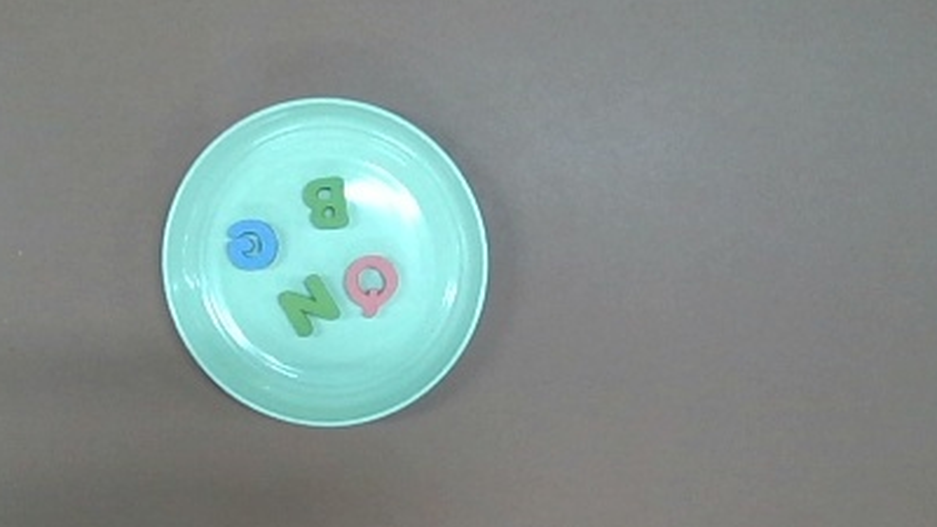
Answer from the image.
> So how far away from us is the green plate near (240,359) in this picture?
~22.7 in
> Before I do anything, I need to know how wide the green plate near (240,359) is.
~7.8 in
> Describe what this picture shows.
A round mint-green plate holding a few colourful letter shapes sits on a plain grey-brown surface.
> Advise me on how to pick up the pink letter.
Grip it gently by its outer edges from above, taking care not to bump the green letter beside it.
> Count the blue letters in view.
One blue letter
